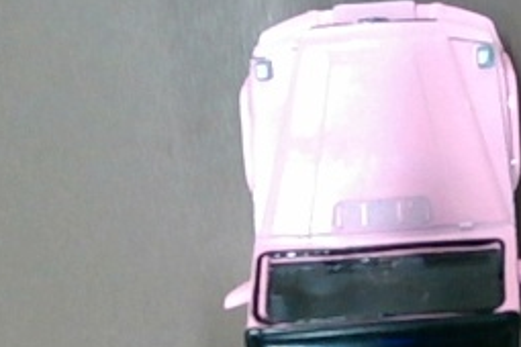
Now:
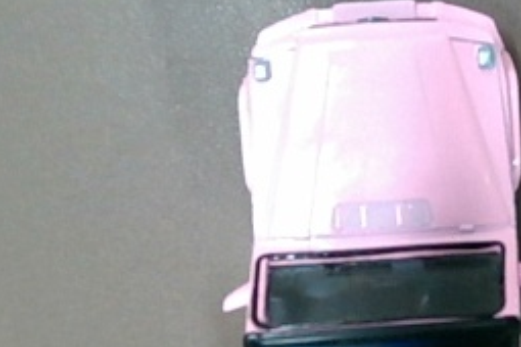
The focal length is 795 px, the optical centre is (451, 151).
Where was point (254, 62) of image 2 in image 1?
moved
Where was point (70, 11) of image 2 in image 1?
[128, 250]
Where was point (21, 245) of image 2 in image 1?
out of view
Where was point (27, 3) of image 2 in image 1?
[86, 239]
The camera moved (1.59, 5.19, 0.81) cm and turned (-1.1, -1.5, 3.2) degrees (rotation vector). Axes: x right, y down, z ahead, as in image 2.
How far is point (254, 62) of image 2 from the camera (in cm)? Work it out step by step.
Same point in image 1: it moved, so can't triangulate
Estimated depth ≈ 14.1 cm
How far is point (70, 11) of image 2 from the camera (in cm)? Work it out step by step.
Same point in image 1: (128, 250)
Lens distortion: small
With the camera's turn undone = (128, 250) rotated by (1.1, 1.5, -3.2) degrees = (158, 251)
Shift in y = 251 - 11 = 240 px
Pixels from centre = 251 - 151 = 100 px
Depth = (focal length × move down - pixels from centre × move ahead) / shift = (795 × 5.19 - 100 × 0.81) / 240 = (4126.05 - 81) / 240 = 4045.05 / 240 = 16.9 cm
